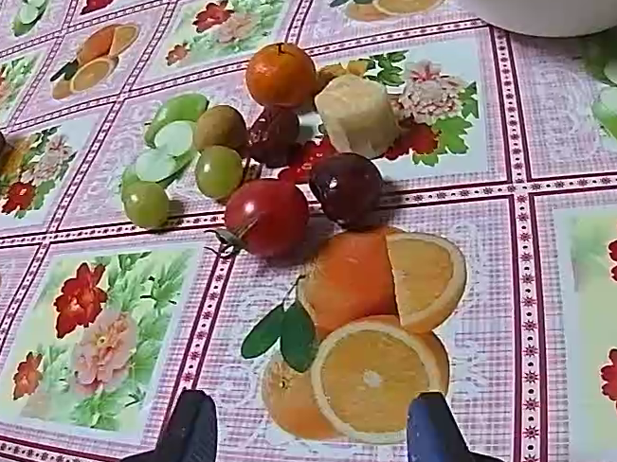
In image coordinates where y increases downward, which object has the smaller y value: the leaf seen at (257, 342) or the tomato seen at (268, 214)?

The tomato

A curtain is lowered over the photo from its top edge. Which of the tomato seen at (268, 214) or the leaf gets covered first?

The tomato

